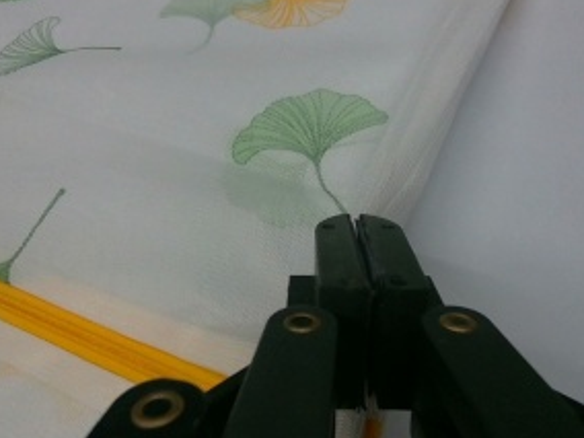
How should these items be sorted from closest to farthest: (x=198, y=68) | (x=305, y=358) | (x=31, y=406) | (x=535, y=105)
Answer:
1. (x=305, y=358)
2. (x=31, y=406)
3. (x=535, y=105)
4. (x=198, y=68)

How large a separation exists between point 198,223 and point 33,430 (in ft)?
0.244

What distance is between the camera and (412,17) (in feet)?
0.645

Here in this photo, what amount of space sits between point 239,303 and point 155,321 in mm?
24

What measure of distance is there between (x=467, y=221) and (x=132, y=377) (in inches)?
4.31

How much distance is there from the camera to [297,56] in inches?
7.75

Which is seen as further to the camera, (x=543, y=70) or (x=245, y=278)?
(x=543, y=70)

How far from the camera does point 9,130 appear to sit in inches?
7.87

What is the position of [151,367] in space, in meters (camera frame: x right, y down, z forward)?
(-0.036, 0.038, 0.116)

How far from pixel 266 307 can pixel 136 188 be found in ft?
0.255

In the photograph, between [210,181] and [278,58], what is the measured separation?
6.9cm

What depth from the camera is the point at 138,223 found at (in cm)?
16.2

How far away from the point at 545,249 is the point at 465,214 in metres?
0.026

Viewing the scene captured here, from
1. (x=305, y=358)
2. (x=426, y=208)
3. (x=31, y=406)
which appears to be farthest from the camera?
(x=426, y=208)

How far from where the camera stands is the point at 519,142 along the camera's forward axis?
15.6 centimetres

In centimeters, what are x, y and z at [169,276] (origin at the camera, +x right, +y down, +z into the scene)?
(-3.8, 1.8, 14.0)

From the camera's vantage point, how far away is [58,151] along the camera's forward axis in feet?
0.619

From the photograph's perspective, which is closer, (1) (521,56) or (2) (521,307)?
(2) (521,307)

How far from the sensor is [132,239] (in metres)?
0.156

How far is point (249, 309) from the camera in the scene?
126 millimetres

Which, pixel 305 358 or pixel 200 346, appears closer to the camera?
pixel 305 358

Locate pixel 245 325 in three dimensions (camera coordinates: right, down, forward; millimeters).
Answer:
(-12, 29, 123)

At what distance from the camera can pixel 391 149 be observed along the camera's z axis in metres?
0.161
